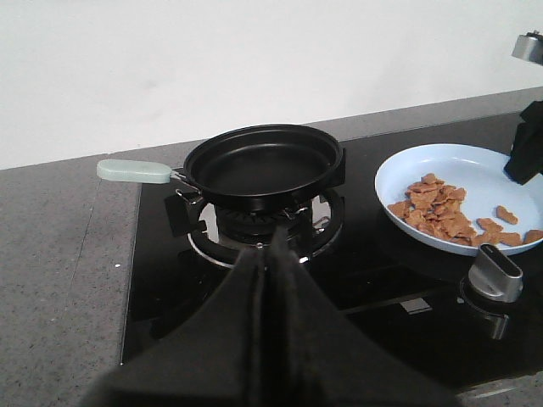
Judging from the image, the pale-green handle is about 2.5 inches long.
In terms of distance to the camera, between the pale-green handle and the black frying pan the larger belongs to the black frying pan.
